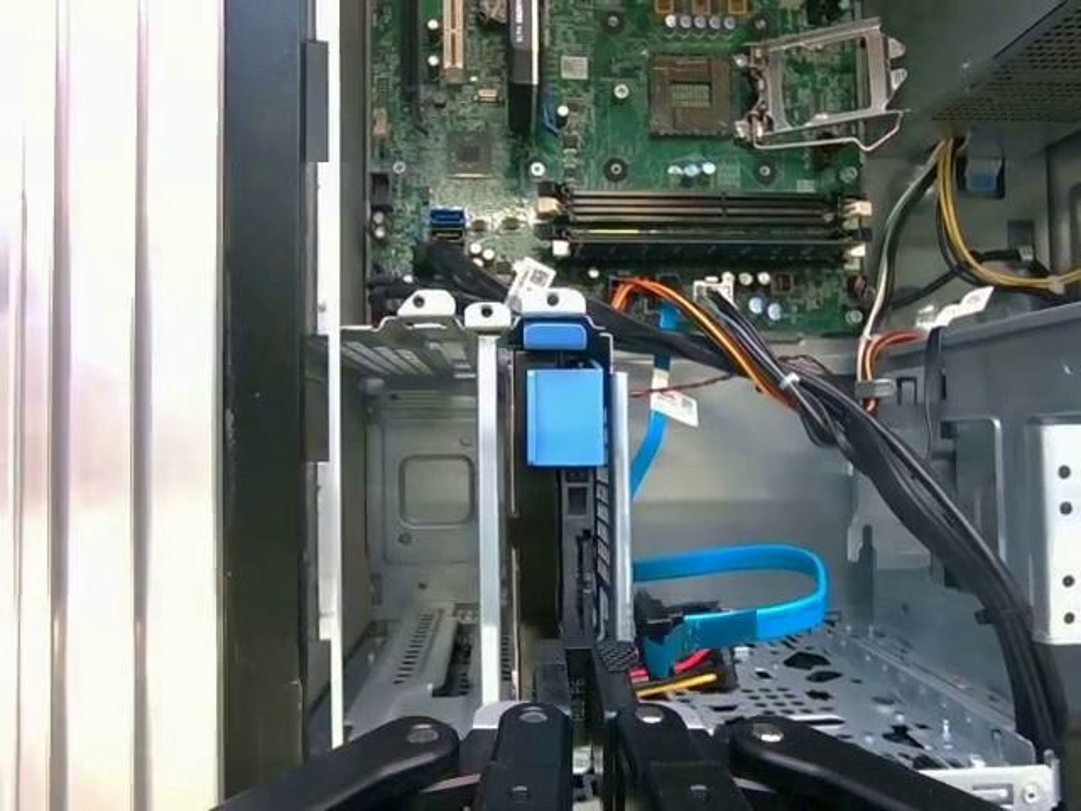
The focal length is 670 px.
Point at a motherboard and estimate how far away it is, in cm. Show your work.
Location: (568, 134)
Endpoints: (374, 167), (860, 167)
Size in pixels = 860 - 374 = 486 px
Real size ≈ 24.1 cm
Distance from the camera = focal length × real size / size in pixels = 670 × 24.1 / 486 = 33.2 cm
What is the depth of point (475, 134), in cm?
32.4
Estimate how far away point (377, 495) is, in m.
0.33
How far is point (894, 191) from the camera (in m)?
0.34
